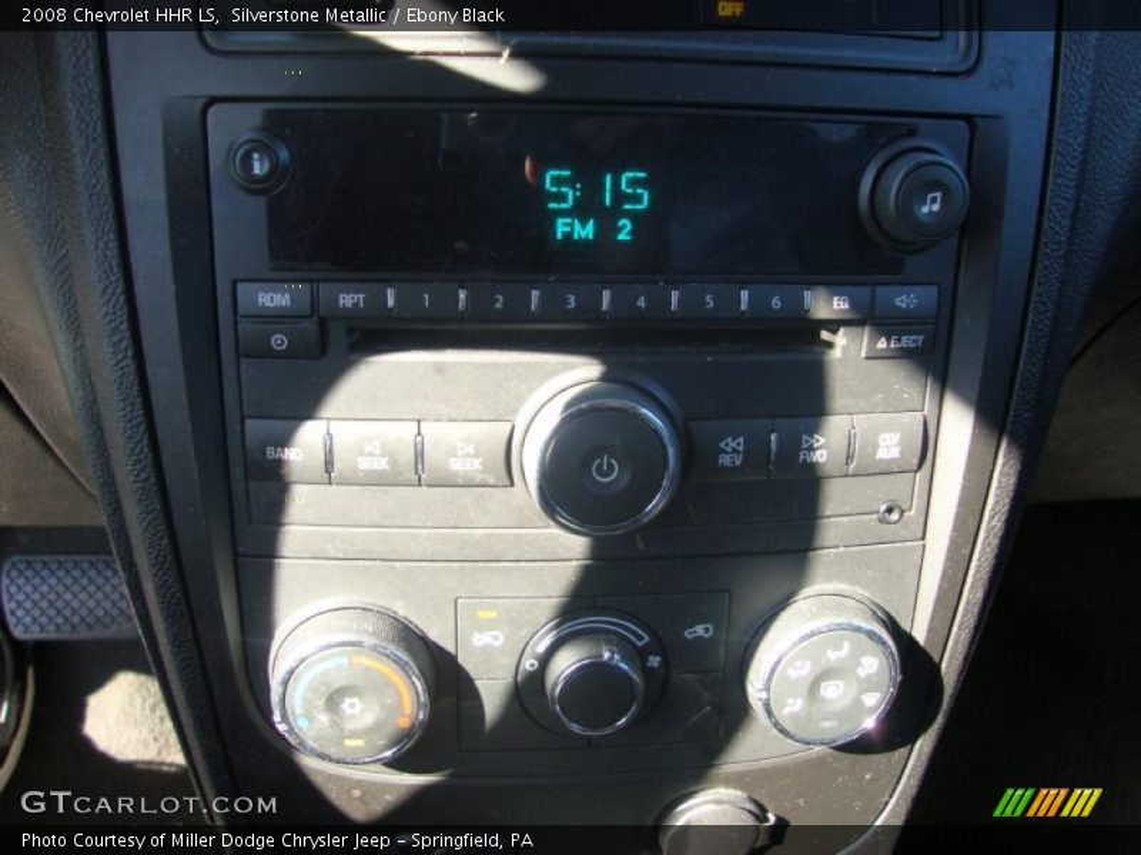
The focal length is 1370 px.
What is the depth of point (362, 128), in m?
0.39
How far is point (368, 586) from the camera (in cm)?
42.5
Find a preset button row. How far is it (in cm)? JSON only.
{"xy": [574, 299], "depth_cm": 39.7}
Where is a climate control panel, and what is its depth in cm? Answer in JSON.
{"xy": [585, 676], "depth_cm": 42.3}
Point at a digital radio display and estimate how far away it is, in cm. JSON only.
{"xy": [572, 194], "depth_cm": 39.4}
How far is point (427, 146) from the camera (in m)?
0.39
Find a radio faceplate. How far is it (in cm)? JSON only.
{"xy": [534, 309], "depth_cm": 39.7}
